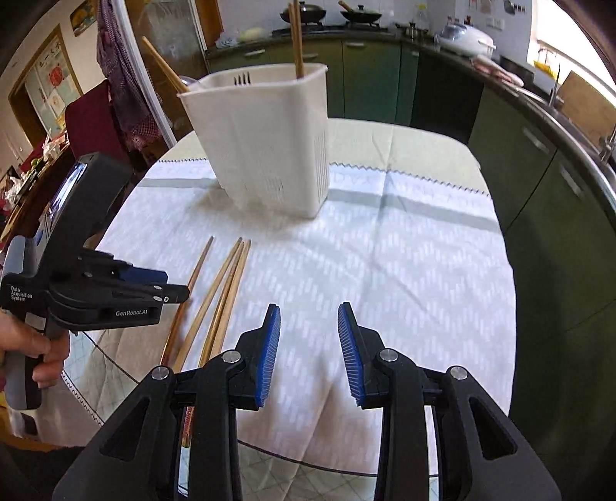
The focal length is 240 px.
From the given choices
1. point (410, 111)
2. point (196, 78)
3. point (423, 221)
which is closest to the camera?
point (423, 221)

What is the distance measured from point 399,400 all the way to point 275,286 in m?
0.180

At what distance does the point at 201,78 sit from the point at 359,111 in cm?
113.4

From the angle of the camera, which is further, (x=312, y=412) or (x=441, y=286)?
(x=441, y=286)

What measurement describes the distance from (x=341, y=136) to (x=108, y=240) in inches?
17.03

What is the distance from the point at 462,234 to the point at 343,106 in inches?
63.64

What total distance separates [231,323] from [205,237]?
116 millimetres

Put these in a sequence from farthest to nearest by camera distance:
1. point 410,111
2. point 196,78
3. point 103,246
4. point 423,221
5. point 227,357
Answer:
point 410,111 → point 196,78 → point 103,246 → point 423,221 → point 227,357

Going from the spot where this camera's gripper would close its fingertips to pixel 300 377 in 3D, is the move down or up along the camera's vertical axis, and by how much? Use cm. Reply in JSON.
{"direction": "down", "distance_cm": 6.6}

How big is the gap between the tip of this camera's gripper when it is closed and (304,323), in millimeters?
79

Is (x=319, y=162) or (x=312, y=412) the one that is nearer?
(x=312, y=412)

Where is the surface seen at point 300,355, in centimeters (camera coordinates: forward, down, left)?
(19.0, 8.5, 0.5)

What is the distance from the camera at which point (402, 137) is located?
13.72 inches

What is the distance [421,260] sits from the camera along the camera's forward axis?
22.4 cm

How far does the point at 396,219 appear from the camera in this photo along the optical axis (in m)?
0.253

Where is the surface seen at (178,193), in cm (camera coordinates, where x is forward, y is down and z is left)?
(32.6, -9.6, 20.2)

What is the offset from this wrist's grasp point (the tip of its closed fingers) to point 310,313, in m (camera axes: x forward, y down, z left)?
(0.080, 0.016, -0.002)

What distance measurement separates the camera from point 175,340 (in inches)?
8.05

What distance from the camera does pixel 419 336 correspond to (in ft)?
0.607

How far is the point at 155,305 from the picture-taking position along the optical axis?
138 mm

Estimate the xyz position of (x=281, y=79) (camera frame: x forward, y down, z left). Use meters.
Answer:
(0.177, -0.163, 0.023)

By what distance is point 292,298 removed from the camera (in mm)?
218

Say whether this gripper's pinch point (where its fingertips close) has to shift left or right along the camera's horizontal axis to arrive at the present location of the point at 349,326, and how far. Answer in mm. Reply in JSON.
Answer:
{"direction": "right", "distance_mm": 18}

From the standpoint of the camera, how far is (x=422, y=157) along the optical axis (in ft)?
1.034

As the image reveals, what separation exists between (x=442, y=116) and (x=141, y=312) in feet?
4.269

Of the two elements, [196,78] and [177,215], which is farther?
[196,78]

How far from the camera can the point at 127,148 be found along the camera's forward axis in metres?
0.990
